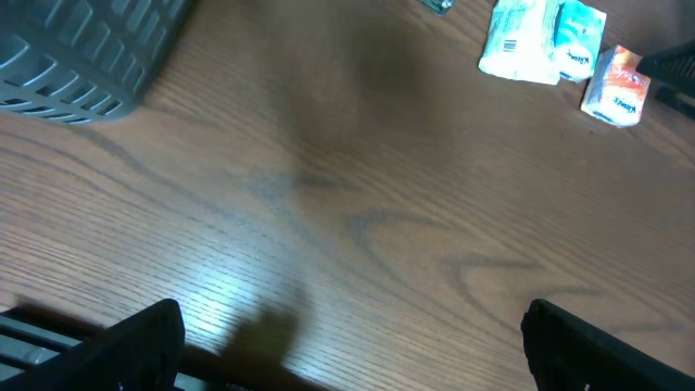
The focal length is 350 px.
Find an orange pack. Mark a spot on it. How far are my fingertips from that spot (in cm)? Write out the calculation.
Where the fingertips would meet: at (346, 321), depth ~ 9.5 cm
Orange pack: at (617, 89), depth ~ 37.3 cm
Ahead = object depth - fingertip depth = 37.3 - 9.5 = 27.8 cm
Right of the fingertips ~ 28.7 cm
Down from the fingertips ~ -14.8 cm
Distance = sqrt(ahead**2 + right**2 + down**2) = sqrt(27.8**2 + 28.7**2 + (-14.8)**2) = 42.6 cm
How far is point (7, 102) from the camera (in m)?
0.194
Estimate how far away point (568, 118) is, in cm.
39.6
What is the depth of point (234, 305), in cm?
31.4
